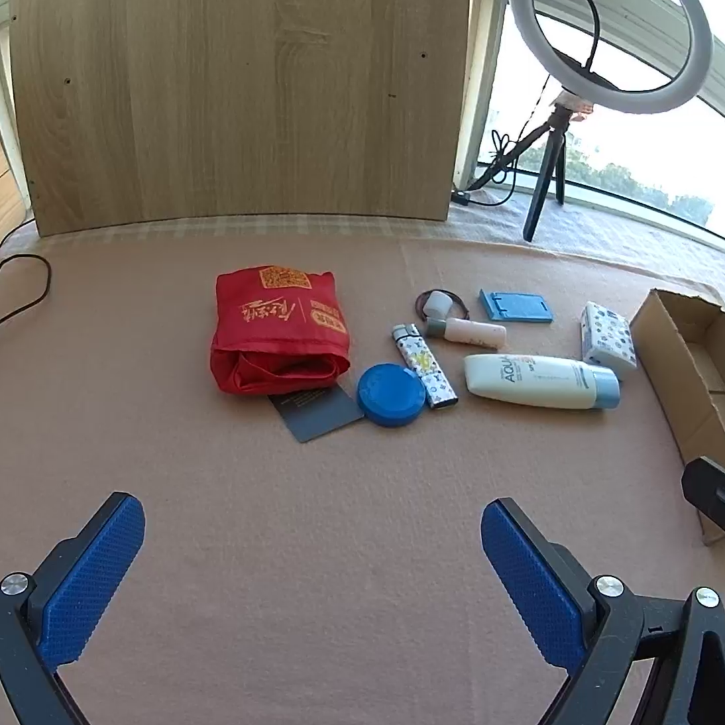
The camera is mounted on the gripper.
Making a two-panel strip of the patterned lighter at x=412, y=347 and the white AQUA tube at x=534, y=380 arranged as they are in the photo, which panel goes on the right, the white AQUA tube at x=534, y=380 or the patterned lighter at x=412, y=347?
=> the white AQUA tube
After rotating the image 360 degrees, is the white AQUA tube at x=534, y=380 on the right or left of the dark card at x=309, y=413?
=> right
